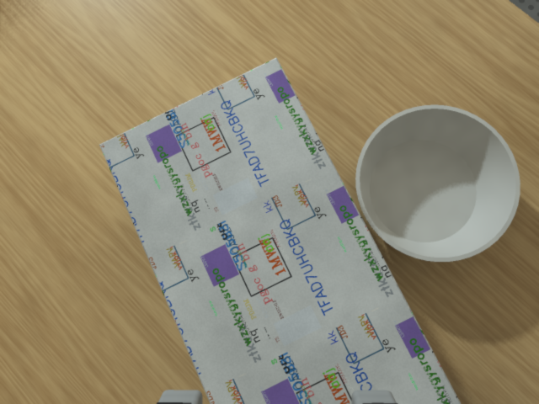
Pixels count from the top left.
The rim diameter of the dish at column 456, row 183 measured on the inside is 0.098 m.
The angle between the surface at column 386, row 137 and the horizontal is 69 deg.
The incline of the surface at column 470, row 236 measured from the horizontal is 67 deg.
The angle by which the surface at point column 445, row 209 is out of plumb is 90 deg.
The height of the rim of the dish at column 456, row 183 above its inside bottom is 0.032 m.
